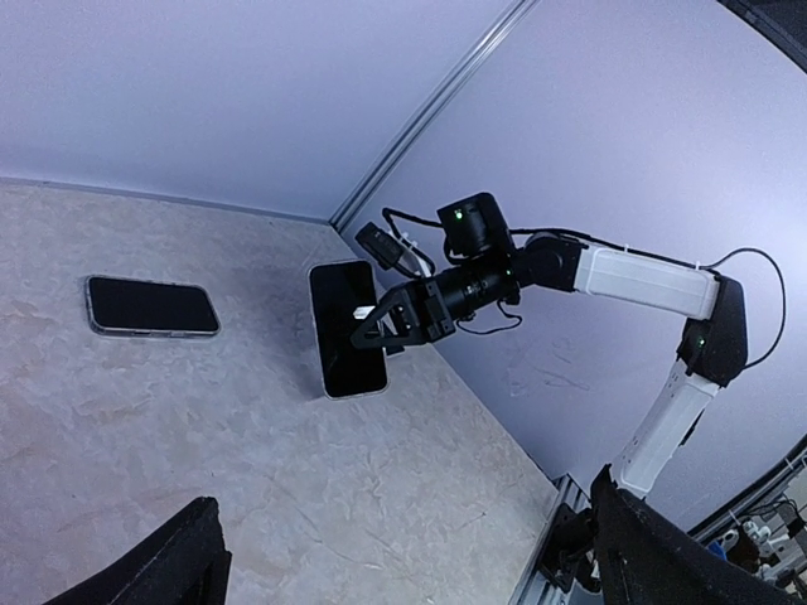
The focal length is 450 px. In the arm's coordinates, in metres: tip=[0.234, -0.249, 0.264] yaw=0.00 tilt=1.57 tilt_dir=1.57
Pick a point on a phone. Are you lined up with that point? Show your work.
Phone: at (343, 286)
Going straight down, the gripper lands: below the picture
Error right in the picture ≈ 0.015 m
Error up in the picture ≈ 0.386 m
Picture right, in the arm's axes = (cos(yaw), sin(yaw)) = (cos(0.00), sin(0.00)) = (1.000, 0.000)
Picture up, in the arm's axes = (-sin(yaw), cos(yaw)) = (0.000, 1.000)
Move = error right * picture right + error up * picture up = 0.015 * (1.000, 0.000) + 0.386 * (0.000, 1.000) = (0.015, 0.386) m
Target = tip + move = (0.234, -0.249) + (0.015, 0.386) = (0.249, 0.137) m
Length of the move = sqrt(0.015^2 + 0.386^2) = 0.386 m
Lined up (within 0.02 m)? 0.386 >= 0.02, so no
